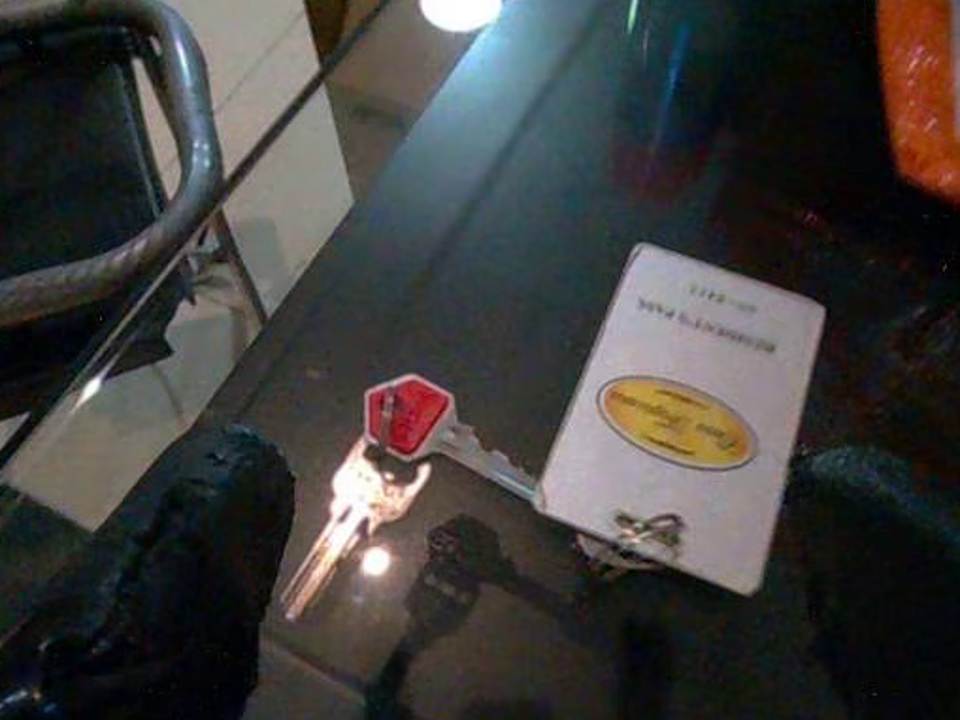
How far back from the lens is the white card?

175 millimeters

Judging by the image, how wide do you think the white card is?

51 millimeters

